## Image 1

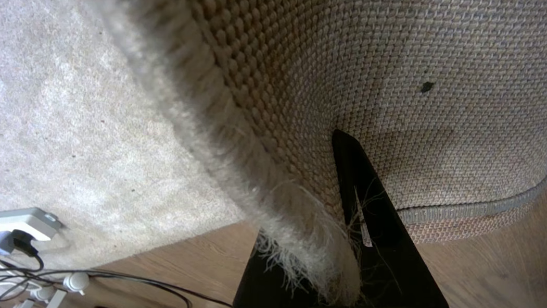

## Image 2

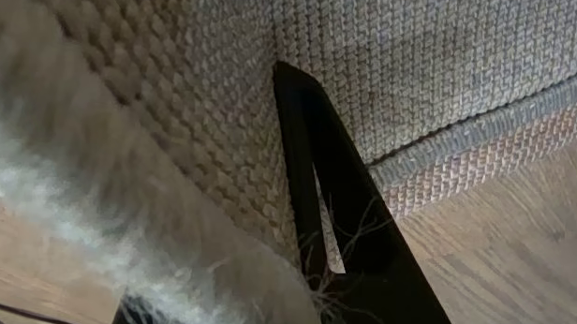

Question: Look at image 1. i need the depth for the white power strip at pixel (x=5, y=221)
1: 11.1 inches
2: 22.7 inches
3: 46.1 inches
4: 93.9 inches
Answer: 2

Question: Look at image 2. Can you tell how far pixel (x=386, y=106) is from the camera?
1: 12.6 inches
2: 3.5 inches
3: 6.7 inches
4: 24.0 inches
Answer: 3

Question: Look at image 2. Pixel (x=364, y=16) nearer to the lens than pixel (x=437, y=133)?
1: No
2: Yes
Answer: 2

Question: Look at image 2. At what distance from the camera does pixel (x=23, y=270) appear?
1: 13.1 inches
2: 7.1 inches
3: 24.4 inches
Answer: 3

